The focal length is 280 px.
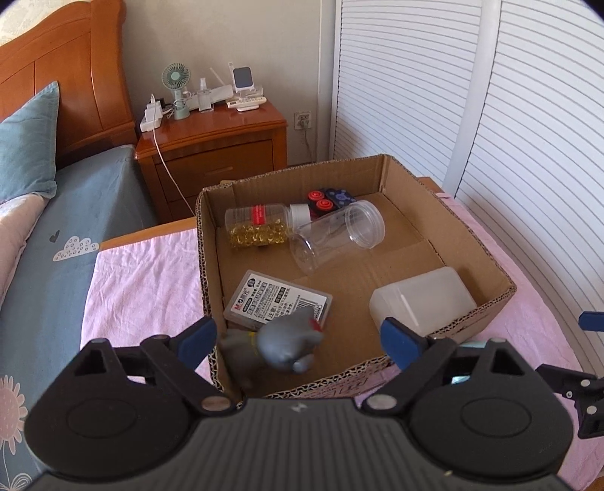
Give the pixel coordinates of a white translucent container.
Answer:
[421, 302]

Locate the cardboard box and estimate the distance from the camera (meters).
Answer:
(487,264), 0.223 meters

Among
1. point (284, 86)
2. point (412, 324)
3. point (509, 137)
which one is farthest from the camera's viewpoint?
point (284, 86)

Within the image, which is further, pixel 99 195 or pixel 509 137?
pixel 99 195

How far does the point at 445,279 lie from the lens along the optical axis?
0.758 feet

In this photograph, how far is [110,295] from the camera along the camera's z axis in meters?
0.29

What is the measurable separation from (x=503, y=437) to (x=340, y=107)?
128.3 cm

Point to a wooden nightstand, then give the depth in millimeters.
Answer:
(211, 147), 773 millimeters

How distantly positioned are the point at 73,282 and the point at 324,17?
1.26 metres

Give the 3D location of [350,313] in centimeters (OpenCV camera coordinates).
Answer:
(4.9, 5.7, 26.1)

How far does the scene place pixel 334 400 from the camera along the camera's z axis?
0.197ft

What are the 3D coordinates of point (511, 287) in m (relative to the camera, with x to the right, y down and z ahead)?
(0.185, 0.030, 0.194)

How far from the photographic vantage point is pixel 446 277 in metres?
0.23

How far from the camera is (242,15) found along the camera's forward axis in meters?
0.79

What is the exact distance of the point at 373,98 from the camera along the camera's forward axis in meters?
0.88

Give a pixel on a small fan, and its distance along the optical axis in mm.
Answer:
(176, 88), 781 mm

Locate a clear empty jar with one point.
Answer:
[335, 235]

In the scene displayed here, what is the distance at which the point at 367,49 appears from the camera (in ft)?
2.57

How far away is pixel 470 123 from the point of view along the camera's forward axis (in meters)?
0.49

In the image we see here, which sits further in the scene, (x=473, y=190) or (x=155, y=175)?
(x=155, y=175)

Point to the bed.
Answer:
(56, 234)

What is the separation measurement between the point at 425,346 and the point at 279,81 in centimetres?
124.0

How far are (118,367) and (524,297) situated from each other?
0.40 m
